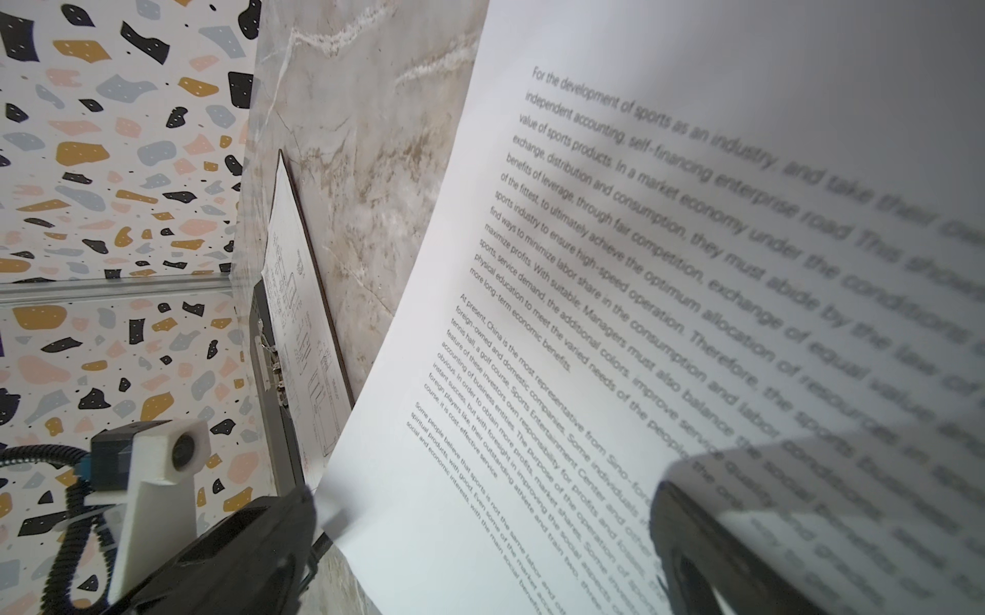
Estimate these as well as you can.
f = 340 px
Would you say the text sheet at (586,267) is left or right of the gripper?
right
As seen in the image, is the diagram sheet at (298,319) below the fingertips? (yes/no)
no
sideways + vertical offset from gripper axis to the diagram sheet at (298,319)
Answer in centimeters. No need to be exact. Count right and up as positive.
-19, -9
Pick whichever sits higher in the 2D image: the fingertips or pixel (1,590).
the fingertips
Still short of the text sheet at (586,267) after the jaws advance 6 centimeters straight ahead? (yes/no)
no
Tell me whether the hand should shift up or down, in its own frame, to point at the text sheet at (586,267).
up
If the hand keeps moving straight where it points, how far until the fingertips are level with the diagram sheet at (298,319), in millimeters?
257
